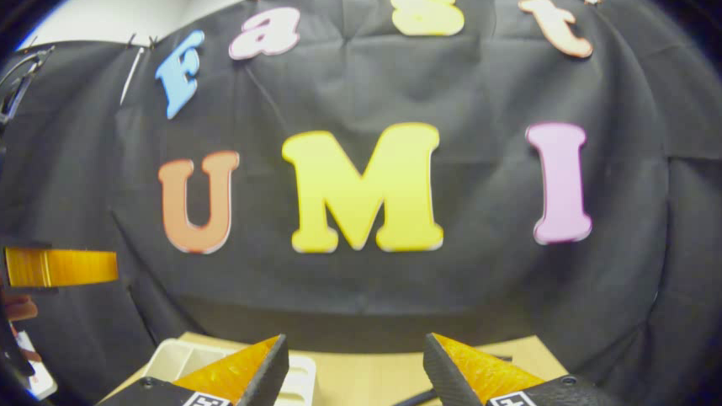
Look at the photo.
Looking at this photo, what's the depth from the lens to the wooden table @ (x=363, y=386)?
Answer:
21.2 inches.
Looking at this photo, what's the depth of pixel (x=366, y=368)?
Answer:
24.1 inches.
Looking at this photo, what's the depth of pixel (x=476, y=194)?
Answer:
23.1 inches.
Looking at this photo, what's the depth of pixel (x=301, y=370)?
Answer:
15.2 inches.
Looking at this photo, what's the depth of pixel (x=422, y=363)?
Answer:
24.1 inches.
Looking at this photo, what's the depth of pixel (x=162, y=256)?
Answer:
27.8 inches.
